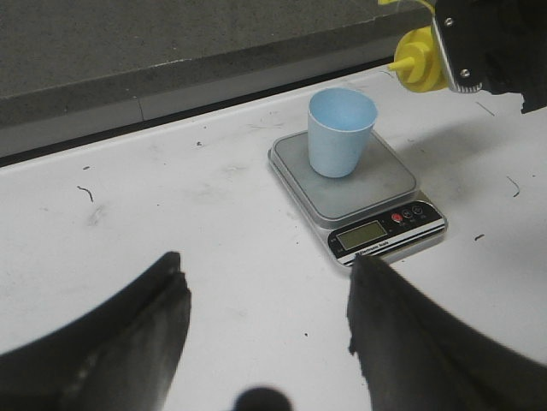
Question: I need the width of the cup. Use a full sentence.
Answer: From the image, the width of the cup is estimated at 0.066 m.

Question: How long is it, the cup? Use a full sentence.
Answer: A ruler laid along the cup would read about 0.101 m.

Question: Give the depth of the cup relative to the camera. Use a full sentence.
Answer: Relative to the camera, the cup sits at a depth of 0.426 m.

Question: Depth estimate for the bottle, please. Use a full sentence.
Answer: The camera's distance to the bottle comes out to 0.401 m.

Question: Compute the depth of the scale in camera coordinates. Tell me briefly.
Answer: The camera is separated from the scale by 0.489 m.

